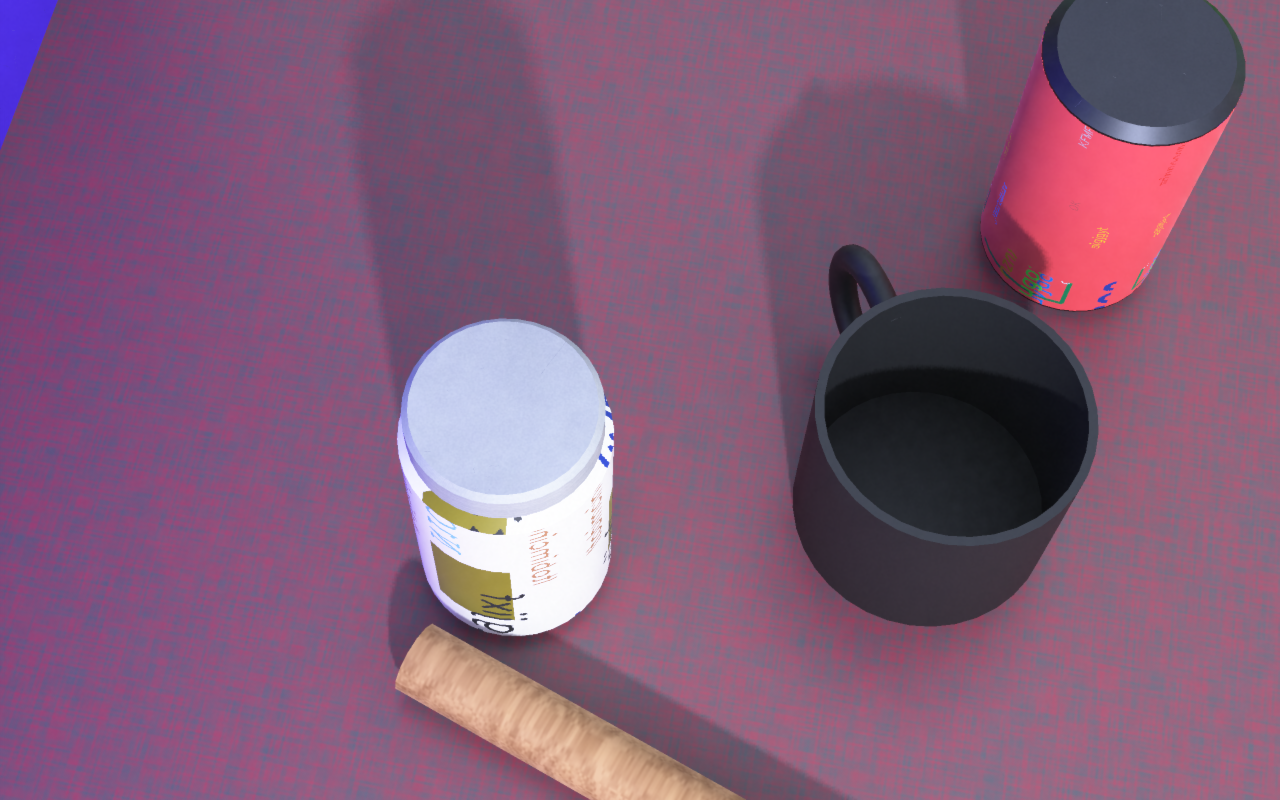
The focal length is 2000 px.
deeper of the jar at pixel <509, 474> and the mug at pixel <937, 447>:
mug
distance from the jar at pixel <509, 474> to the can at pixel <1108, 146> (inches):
8.8
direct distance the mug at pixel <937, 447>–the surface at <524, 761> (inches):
7.3
